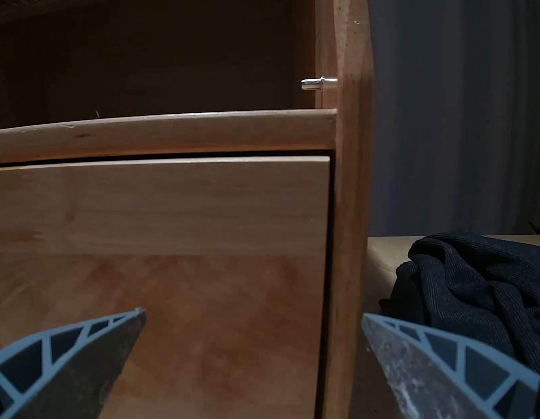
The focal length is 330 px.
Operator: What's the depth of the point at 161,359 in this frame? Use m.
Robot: Relative to the camera, the point at 161,359 sits at a depth of 0.14 metres.
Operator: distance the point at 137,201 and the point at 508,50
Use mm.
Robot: The point at 137,201 and the point at 508,50 sit about 1214 millimetres from each other.
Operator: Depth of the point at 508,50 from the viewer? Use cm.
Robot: Measured from the camera, the point at 508,50 is 91 centimetres away.
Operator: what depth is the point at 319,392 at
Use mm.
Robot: The camera is separated from the point at 319,392 by 150 millimetres.
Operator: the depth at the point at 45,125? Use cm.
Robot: The estimated depth of the point at 45,125 from the camera is 12 centimetres.
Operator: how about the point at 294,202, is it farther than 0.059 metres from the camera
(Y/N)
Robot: Y
